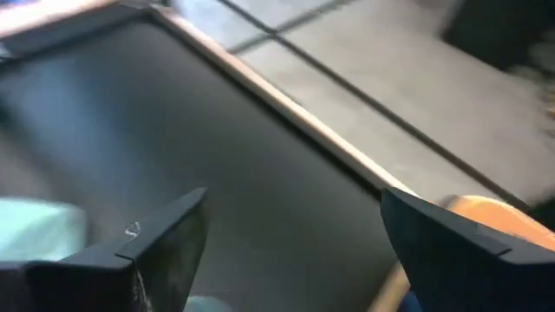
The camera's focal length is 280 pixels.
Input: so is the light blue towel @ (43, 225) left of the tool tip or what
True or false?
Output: True
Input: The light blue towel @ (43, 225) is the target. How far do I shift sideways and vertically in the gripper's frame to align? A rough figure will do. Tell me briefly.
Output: Shift 11 in left and 5 in down.
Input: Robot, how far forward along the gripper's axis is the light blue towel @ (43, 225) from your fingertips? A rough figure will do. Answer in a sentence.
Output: In the gripper's forward direction, the gap from the tips to the light blue towel @ (43, 225) measures 7 in.
